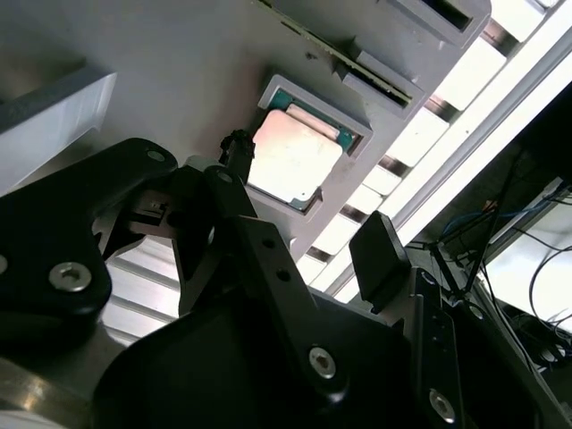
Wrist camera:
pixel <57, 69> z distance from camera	17 centimeters
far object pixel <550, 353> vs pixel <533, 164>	pixel <550, 353>
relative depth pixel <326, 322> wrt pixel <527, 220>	-102 centimeters
